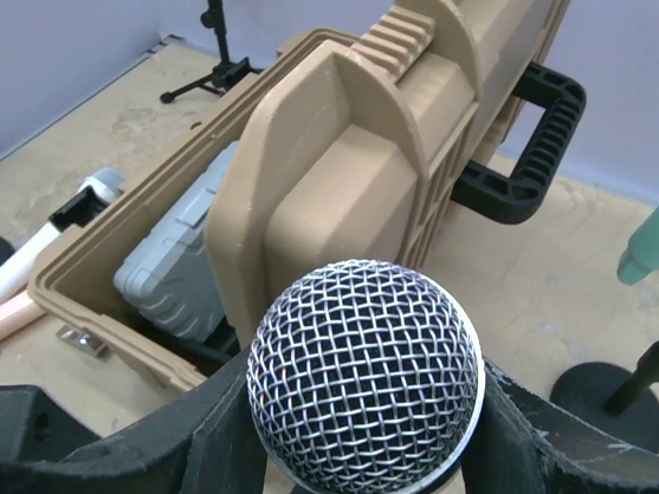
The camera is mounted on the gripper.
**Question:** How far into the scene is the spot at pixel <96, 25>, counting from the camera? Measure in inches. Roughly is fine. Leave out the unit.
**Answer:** 35

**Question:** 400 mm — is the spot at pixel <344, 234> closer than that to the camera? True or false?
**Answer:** True.

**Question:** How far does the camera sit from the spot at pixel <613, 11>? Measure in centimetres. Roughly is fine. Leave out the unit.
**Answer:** 54

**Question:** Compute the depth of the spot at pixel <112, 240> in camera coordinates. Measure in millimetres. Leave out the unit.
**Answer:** 465

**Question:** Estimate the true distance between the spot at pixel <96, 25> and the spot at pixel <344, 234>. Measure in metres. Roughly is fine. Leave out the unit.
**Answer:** 0.91

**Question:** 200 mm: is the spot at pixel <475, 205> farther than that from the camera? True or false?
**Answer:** True.

